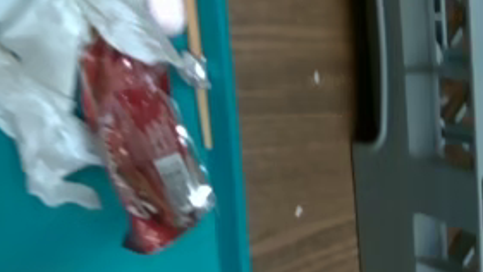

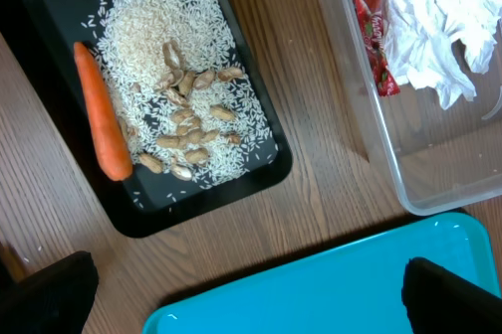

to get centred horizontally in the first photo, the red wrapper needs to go right.
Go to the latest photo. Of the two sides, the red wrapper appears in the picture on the right.
